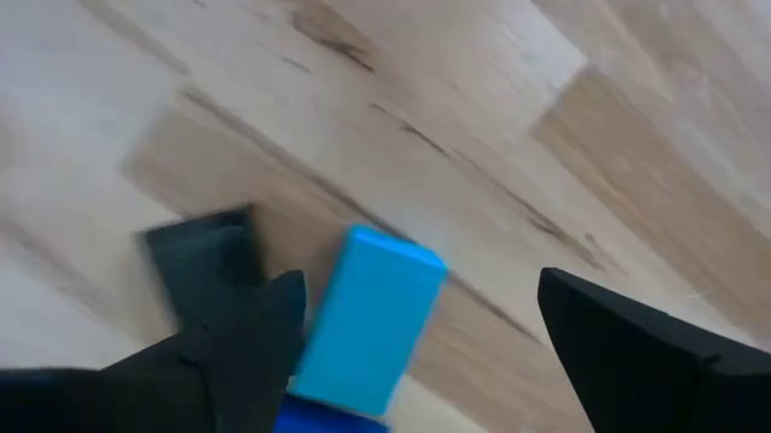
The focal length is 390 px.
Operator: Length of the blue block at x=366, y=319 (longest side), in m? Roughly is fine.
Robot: Approximately 0.06 m.
